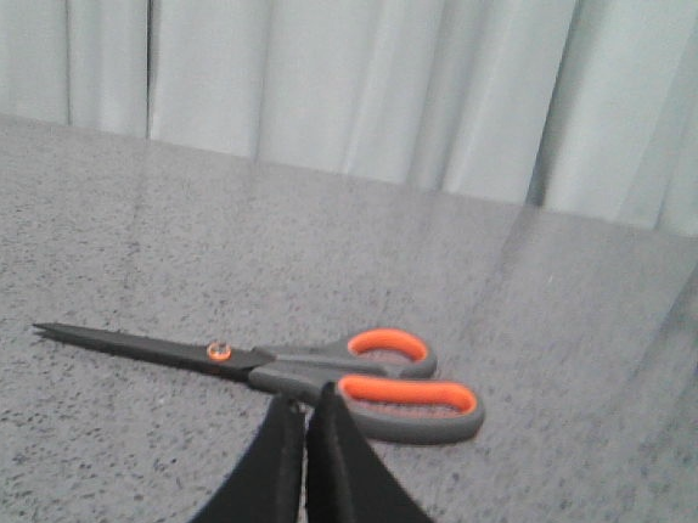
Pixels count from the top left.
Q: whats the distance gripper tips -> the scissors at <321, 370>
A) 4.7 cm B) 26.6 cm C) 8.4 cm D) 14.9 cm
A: D
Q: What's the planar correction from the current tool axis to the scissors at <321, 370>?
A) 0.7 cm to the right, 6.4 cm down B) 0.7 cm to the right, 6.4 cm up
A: A
